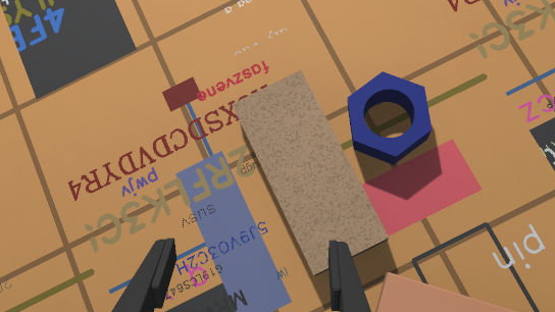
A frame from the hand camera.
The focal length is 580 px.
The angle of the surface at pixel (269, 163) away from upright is 90°.
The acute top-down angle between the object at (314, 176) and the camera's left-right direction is 65°.
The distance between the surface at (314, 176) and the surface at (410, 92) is 4 centimetres.
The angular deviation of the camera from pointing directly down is 15°.
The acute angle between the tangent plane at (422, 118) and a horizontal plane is 0°.
